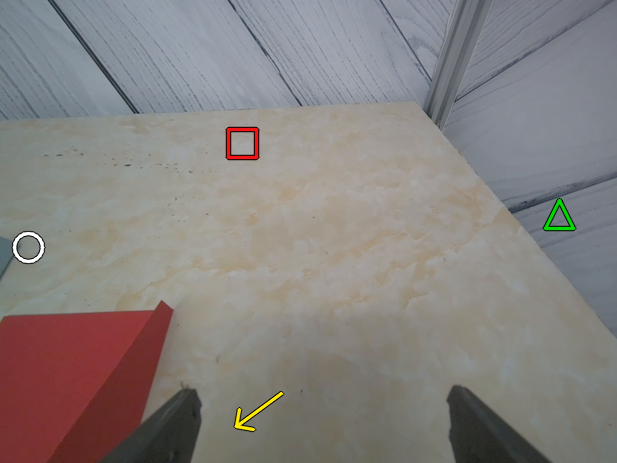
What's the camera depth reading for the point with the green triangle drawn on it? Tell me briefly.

It's about 25.2cm away.

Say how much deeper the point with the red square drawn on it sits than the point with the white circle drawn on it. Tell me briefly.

That's about 10.2cm.

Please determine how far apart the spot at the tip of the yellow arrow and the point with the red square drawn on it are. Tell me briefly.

Roughly 27.0cm.

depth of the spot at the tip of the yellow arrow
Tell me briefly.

About 14.2cm from the camera.

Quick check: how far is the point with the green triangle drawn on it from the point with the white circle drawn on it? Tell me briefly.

It's about 48.0cm.

